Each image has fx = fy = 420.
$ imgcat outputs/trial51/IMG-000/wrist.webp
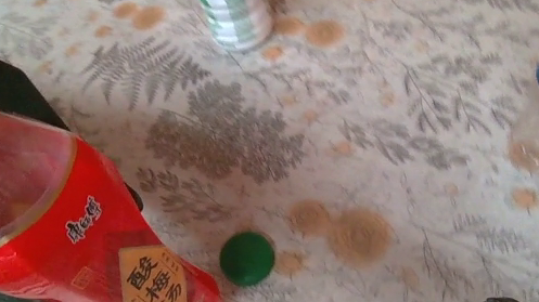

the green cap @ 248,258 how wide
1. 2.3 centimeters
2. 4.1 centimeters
2

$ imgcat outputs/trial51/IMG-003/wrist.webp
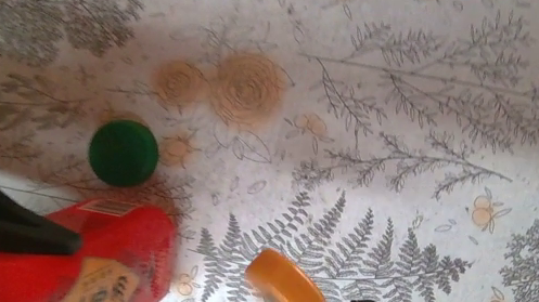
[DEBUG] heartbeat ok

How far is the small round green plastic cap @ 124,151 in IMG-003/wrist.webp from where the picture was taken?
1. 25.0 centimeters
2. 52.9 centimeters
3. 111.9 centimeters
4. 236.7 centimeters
1

